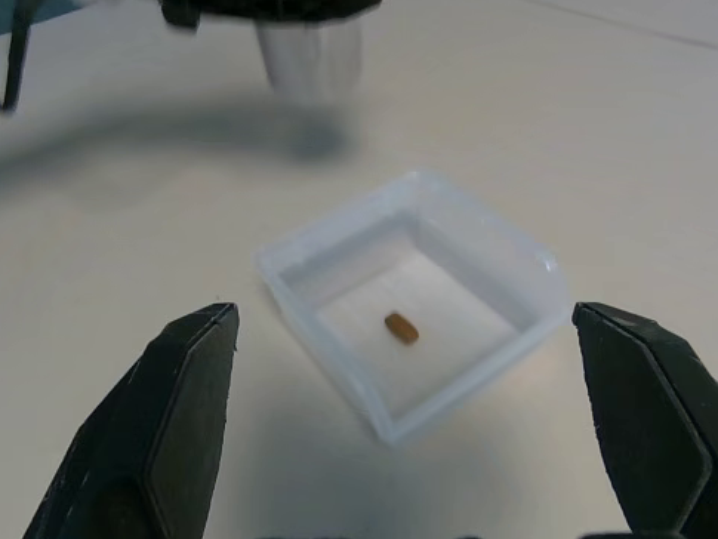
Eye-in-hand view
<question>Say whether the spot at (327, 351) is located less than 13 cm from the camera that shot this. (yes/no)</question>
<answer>no</answer>
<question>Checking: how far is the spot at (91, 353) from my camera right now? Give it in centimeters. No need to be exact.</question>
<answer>approximately 30 cm</answer>
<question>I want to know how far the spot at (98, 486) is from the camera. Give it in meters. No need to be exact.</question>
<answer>approximately 0.07 m</answer>
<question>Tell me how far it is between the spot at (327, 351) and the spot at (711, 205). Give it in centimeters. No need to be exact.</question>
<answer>approximately 22 cm</answer>
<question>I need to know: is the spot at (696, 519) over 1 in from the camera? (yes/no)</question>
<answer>yes</answer>
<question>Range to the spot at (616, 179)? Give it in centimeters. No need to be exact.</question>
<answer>approximately 34 cm</answer>
